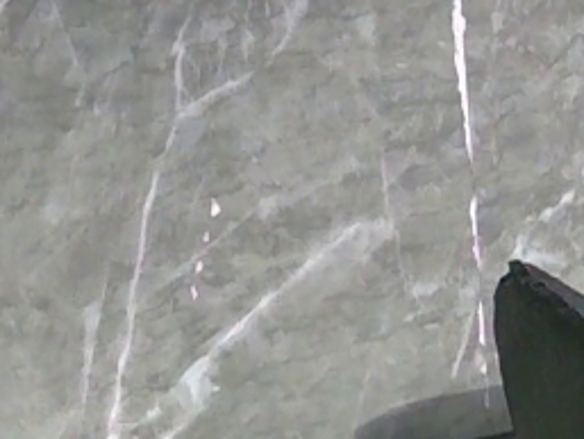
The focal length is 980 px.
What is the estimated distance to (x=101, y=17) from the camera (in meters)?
0.330

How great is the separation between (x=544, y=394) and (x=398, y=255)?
0.797 ft

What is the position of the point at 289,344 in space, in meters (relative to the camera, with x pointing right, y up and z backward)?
(-0.001, -0.045, -0.360)

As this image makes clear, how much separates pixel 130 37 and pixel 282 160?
69mm

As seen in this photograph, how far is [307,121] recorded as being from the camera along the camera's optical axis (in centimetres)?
35.6

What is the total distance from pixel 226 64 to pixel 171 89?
22mm

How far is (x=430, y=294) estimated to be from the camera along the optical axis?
37.6 centimetres

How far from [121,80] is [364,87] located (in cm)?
9.0

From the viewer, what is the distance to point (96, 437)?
1.119 ft

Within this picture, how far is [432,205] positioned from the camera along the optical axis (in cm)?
37.3

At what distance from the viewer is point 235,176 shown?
34.9 centimetres

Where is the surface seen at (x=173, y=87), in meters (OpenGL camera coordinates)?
(-0.041, 0.046, -0.340)

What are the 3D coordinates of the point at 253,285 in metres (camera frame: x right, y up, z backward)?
(-0.014, -0.023, -0.354)

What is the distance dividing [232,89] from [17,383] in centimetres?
12.5

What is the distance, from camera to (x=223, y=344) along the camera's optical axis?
0.352 metres

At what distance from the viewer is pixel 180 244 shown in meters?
0.345

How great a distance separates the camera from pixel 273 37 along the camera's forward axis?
349 mm
